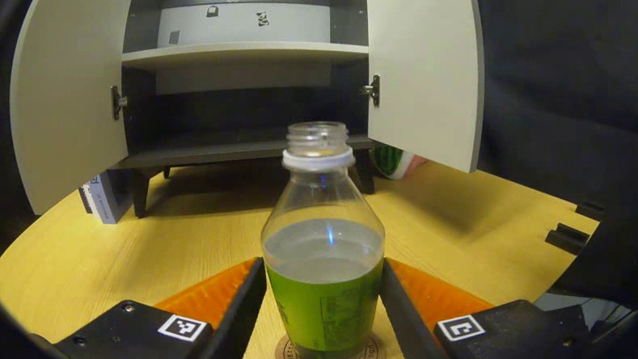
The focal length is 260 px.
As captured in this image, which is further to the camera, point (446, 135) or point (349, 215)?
point (446, 135)

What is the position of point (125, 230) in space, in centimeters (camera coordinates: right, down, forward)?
(-33.4, 11.3, 35.1)

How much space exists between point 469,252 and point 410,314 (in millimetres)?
313

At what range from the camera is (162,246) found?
334 millimetres

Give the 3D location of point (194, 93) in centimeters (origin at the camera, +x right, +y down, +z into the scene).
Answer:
(-31.1, -23.3, 55.3)

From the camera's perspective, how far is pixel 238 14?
20.74 inches

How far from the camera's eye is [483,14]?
2.327 feet

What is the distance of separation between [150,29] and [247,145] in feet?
1.38

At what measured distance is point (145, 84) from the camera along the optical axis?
17.00 inches

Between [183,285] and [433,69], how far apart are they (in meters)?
0.44

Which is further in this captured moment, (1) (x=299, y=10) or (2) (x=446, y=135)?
(1) (x=299, y=10)

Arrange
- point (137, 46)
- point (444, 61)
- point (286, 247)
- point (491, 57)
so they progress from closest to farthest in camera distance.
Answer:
point (286, 247) < point (444, 61) < point (137, 46) < point (491, 57)

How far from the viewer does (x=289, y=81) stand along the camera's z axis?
620mm

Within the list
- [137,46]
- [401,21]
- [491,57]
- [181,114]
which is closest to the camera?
[401,21]

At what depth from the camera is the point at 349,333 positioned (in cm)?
12.5

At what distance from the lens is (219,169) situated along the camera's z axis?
0.66 m

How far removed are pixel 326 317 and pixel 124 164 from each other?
1.320 feet

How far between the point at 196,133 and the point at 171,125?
8.2cm

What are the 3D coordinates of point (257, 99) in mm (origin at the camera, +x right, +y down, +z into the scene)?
(-157, -228, 611)

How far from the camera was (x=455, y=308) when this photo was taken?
0.09 meters

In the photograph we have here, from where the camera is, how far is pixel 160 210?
0.44 metres

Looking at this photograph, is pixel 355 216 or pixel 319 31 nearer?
pixel 355 216

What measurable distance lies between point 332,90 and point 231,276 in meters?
0.61
